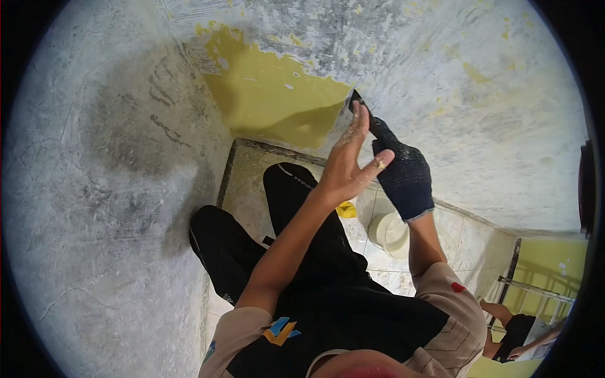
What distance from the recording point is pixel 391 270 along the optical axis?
2.860 feet

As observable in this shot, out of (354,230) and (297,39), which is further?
(354,230)

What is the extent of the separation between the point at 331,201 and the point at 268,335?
0.794ft

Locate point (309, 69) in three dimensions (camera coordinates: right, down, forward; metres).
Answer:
(0.018, -0.198, 0.275)

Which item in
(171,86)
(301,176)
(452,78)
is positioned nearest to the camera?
(452,78)

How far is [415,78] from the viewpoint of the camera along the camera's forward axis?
0.214 meters

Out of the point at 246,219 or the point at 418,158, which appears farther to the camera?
the point at 246,219

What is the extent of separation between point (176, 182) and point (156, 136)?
0.139 meters

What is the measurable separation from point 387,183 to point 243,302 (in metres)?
0.339

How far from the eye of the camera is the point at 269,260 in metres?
0.351

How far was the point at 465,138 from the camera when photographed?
0.938 ft

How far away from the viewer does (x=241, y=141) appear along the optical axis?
30.78 inches

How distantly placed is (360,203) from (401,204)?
24.15 inches

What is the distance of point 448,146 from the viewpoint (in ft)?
1.153

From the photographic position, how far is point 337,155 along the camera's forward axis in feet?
1.022

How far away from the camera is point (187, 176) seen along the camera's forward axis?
16.41 inches

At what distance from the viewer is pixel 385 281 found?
85.1 cm

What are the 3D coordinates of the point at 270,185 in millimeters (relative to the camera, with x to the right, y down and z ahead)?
(-81, -13, 546)

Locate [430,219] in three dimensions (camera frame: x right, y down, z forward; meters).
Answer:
(0.221, 0.050, 0.268)

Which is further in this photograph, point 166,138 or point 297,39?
point 166,138

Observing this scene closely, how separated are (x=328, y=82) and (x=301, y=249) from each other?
0.310 metres

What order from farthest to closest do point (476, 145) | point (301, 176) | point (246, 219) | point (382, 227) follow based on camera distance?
point (246, 219), point (382, 227), point (301, 176), point (476, 145)

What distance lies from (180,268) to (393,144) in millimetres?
589
